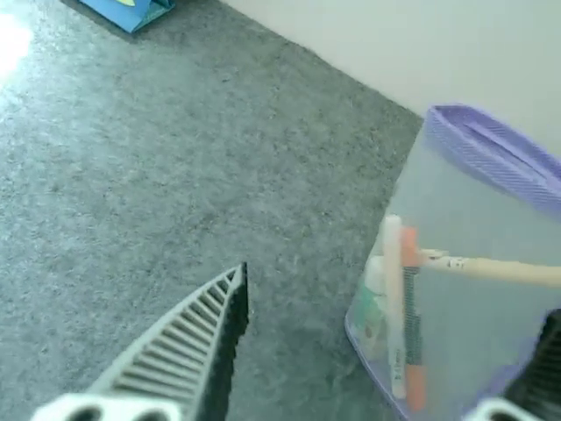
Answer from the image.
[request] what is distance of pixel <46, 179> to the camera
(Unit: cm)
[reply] roughly 32.9 centimetres
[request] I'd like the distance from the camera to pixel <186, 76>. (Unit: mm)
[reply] roughly 432 millimetres
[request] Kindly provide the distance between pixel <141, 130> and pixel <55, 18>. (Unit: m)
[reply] roughly 0.163 metres
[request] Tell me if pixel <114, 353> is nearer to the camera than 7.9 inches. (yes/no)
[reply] no
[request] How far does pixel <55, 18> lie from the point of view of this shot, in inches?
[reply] roughly 16.3 inches
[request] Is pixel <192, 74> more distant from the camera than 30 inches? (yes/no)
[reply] no
